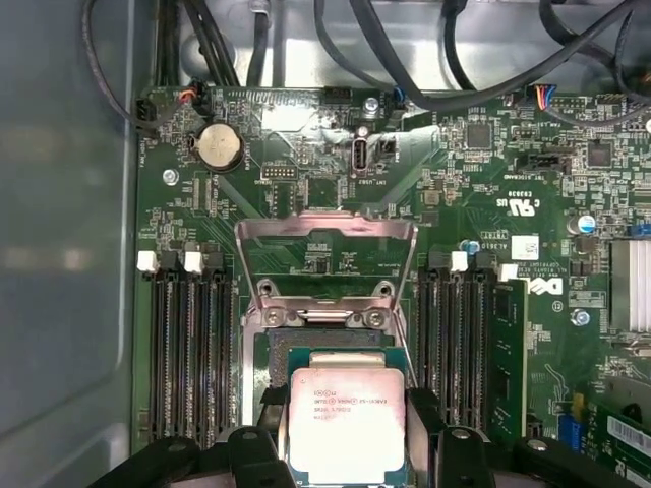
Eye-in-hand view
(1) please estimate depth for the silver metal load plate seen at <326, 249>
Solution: The depth of the silver metal load plate seen at <326, 249> is 19.1 cm.
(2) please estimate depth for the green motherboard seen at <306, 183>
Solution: The depth of the green motherboard seen at <306, 183> is 19.2 cm.
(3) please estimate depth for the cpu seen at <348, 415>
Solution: The depth of the cpu seen at <348, 415> is 14.4 cm.
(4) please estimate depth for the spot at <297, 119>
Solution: The depth of the spot at <297, 119> is 19.3 cm.
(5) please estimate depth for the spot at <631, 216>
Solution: The depth of the spot at <631, 216> is 19.1 cm.
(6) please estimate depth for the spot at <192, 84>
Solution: The depth of the spot at <192, 84> is 17.5 cm.
